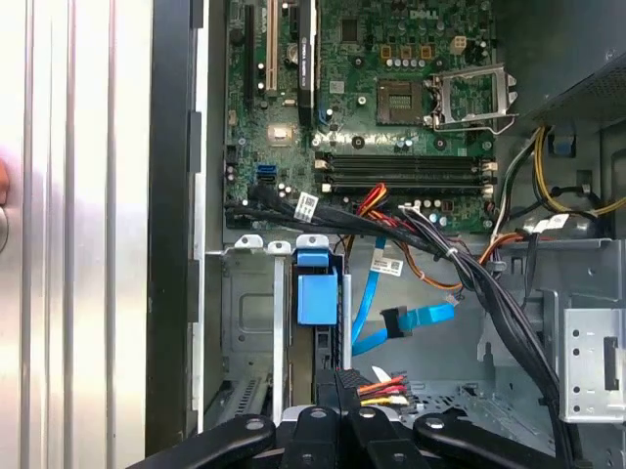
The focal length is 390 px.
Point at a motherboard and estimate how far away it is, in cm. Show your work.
Position in the image: (342, 90)
Endpoints: (227, 116), (479, 116)
Apparent size = 479 - 227 = 252 px
Real size: about 22.6 cm
Distance = focal length * real size / apparent size = 390 * 22.6 / 252 = 35.0 cm
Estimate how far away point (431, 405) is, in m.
0.320
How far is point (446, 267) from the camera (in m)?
0.356
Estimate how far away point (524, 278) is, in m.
0.281
